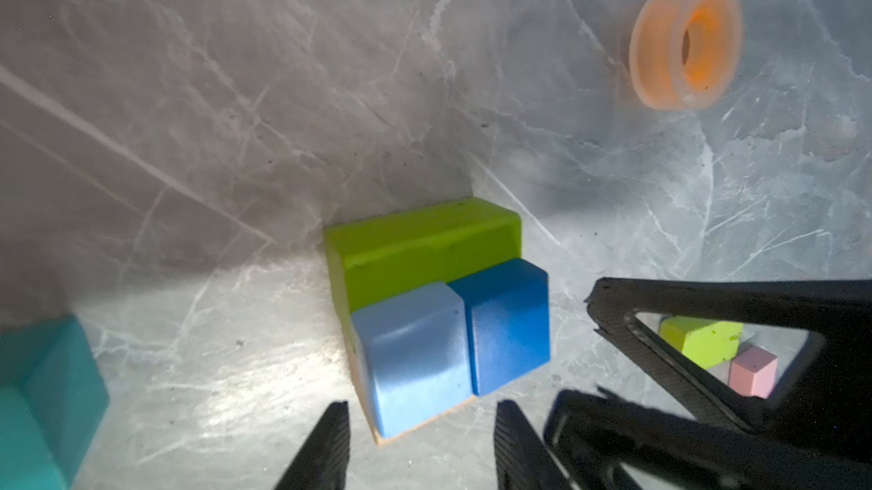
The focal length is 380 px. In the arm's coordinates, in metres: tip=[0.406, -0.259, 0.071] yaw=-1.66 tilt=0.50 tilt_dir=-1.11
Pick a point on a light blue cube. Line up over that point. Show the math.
Light blue cube: pixel (410, 355)
Where the gripper would land: (405, 402)
Offset right in the picture ≈ 0.002 m
Offset up in the picture ≈ 0.012 m
Picture right, in the arm's axes = (cos(yaw), sin(yaw)) = (cos(-1.66), sin(-1.66)) = (-0.089, -0.996)
Picture up, in the arm's axes = (-sin(yaw), cos(yaw)) = (0.996, -0.089)
Move = offset right × picture right + offset up × picture up = 0.002 × (-0.089, -0.996) + 0.012 × (0.996, -0.089) = (0.012, -0.003) m
New position = tip + move = (0.406, -0.259) + (0.012, -0.003) = (0.418, -0.262) m
Length of the move = √(0.012² + (-0.003)²) = 0.012 m
Lined up already (within 0.02 m)? 0.012 < 0.02, so yes
